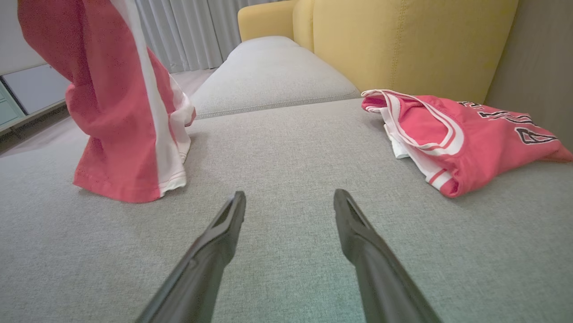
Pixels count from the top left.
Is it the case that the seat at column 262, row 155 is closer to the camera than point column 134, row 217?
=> No.
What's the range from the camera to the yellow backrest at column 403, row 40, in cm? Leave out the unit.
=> 54
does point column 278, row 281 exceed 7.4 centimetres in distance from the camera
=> Yes.
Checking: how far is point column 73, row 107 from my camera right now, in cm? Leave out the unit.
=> 23
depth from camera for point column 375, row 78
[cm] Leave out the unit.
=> 64
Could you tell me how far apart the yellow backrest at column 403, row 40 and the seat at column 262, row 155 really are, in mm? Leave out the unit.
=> 485
